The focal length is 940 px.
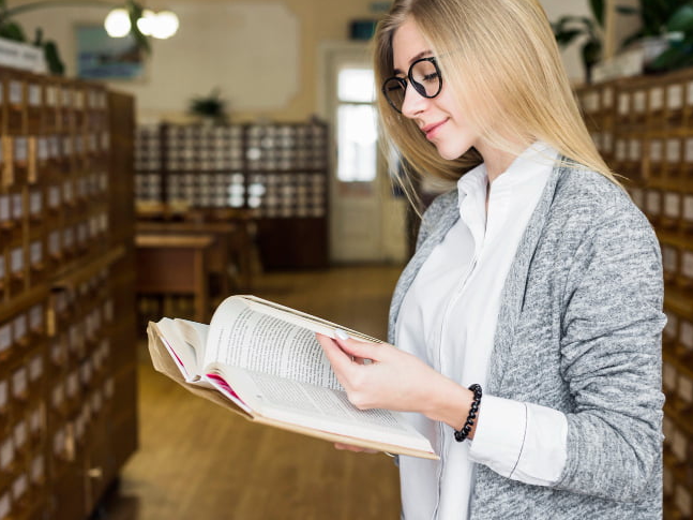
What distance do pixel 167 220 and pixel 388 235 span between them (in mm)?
3395

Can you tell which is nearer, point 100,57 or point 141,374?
point 141,374

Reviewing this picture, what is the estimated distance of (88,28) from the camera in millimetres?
10554

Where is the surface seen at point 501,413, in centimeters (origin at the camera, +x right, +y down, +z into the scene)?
(17, 17, 103)

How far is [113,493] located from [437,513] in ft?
9.79

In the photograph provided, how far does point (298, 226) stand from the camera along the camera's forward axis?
412 inches

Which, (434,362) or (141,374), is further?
(141,374)

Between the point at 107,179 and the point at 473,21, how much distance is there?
9.29 ft

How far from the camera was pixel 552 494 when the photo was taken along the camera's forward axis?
1.13m

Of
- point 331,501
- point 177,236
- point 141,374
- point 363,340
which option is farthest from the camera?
point 177,236

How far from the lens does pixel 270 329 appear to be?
1.15m

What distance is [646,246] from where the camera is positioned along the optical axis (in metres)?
1.04

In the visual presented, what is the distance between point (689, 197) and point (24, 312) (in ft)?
6.52

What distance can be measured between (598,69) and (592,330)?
9.93ft

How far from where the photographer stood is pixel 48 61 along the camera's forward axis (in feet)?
10.7

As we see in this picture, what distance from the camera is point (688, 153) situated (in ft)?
9.37

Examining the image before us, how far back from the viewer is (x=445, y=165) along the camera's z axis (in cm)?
141

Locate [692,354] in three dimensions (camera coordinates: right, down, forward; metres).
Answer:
(1.01, 0.27, 2.78)

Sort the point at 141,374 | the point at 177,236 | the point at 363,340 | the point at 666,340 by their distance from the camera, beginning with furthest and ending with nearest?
the point at 177,236
the point at 141,374
the point at 666,340
the point at 363,340

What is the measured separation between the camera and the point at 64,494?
10.3 feet

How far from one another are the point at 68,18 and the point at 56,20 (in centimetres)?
14

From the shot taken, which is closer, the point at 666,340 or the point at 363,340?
the point at 363,340

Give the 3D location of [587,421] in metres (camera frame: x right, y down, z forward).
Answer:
(0.26, 0.17, 1.02)
